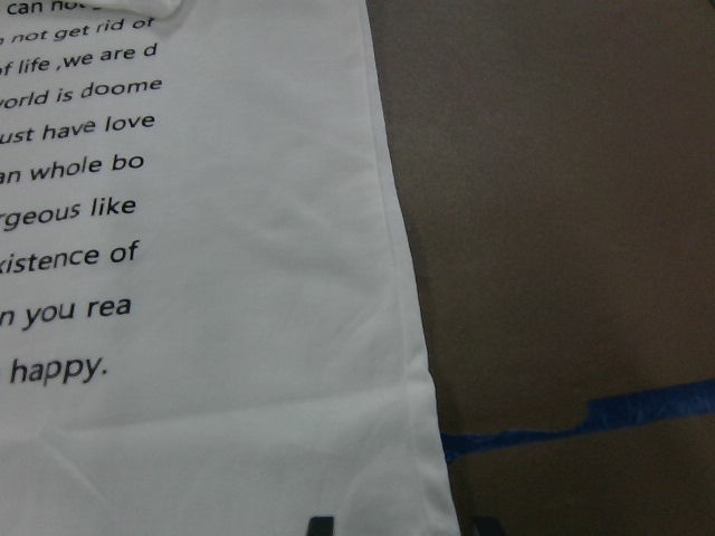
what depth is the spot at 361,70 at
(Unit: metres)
Its depth is about 0.237 metres.

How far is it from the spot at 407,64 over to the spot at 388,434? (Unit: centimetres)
Around 16.6 centimetres.

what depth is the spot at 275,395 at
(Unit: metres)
0.175 metres or so.

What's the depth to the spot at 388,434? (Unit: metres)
It's roughly 0.166 metres from the lens.

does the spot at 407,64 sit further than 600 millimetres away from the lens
No

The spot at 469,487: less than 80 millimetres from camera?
No

